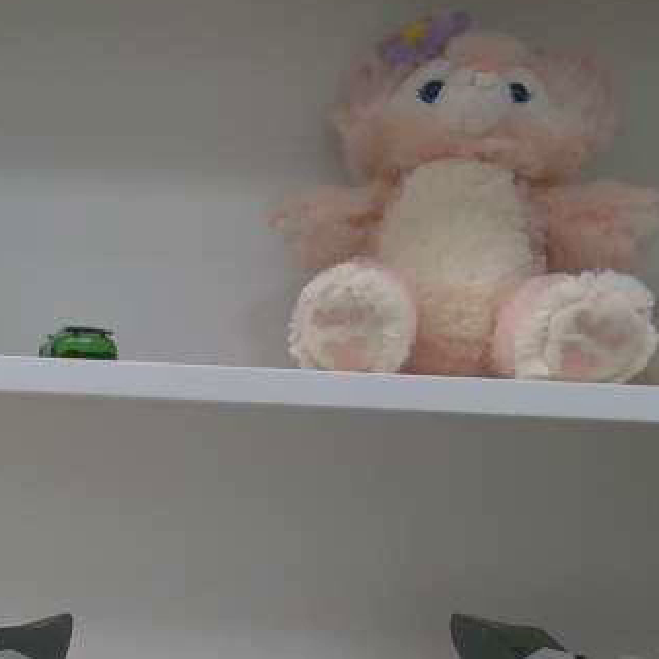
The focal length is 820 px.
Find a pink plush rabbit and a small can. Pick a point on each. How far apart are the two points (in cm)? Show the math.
Pink plush rabbit: at (468, 262), depth ≈ 49.7 cm
Small can: at (75, 340), depth ≈ 47.6 cm
Gap across the image ≈ 24.2 cm
Depth gap = 49.7 − 47.6 = 2.1 cm
Straight-line distance = √(gap across the image² + depth gap²) = √(24.2² + 2.1²) = 24.3 cm
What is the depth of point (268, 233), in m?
0.65
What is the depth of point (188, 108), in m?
0.64
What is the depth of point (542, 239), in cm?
52.1
